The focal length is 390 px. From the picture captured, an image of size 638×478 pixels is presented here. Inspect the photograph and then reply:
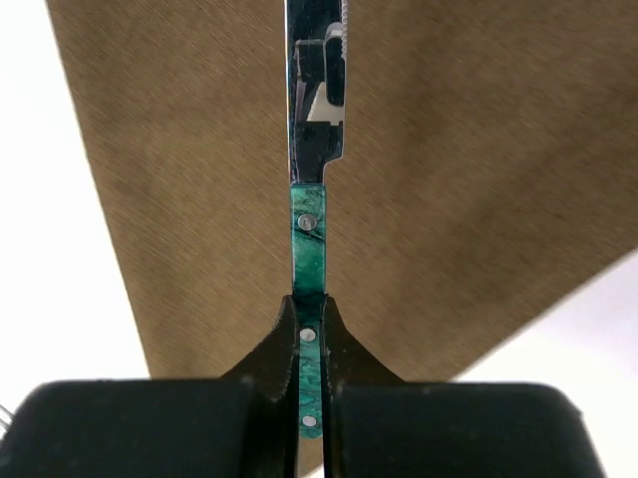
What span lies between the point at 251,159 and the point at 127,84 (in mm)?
78

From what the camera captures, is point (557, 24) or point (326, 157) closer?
point (326, 157)

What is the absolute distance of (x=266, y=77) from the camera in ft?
0.61

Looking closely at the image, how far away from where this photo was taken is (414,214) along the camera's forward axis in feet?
0.64

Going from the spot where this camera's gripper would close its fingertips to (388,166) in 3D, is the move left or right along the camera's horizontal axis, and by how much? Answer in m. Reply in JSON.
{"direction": "right", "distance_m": 0.036}

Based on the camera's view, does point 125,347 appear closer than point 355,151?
No

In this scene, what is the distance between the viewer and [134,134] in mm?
214

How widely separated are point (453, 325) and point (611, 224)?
0.289ft

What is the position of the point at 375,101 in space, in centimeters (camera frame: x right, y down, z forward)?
(2.7, -6.4, 17.9)

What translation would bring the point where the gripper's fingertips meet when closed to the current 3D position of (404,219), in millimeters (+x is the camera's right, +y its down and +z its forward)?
(46, -31, 48)

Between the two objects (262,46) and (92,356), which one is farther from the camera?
(92,356)

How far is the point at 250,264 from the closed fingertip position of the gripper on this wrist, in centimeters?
8.9

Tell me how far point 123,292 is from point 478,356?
0.23 m

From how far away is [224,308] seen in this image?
245mm

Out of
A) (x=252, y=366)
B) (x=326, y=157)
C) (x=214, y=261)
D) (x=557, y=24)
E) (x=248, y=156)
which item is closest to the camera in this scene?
(x=252, y=366)

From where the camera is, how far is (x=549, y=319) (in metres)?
0.20

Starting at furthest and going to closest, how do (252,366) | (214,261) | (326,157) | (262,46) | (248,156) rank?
(214,261) > (248,156) > (262,46) > (326,157) > (252,366)

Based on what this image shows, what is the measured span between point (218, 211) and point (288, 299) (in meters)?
0.11

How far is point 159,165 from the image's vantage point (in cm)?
21.8

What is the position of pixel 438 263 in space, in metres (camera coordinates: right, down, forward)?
(0.062, 0.012, 0.201)

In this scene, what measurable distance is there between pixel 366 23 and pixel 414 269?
12.0 cm

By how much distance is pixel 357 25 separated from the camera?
0.17 meters

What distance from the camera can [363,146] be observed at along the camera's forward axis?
18.8cm

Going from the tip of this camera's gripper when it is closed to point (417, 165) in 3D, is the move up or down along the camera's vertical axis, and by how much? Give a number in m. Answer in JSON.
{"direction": "up", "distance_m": 0.056}

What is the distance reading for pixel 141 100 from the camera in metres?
0.21

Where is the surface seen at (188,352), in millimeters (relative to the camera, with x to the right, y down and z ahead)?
(-87, 77, 264)

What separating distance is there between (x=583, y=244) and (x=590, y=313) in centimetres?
3.9
